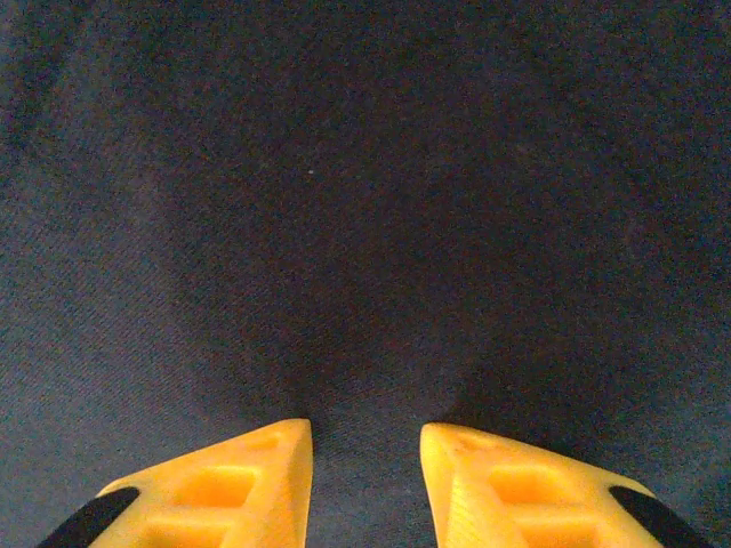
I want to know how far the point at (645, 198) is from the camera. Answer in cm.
Roughly 6.4 centimetres.
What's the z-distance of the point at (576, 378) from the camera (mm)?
I'd estimate 81 millimetres.
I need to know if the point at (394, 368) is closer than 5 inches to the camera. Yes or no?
yes
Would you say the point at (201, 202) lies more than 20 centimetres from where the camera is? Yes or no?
no
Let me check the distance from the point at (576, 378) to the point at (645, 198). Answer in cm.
It comes to 3.5 centimetres.
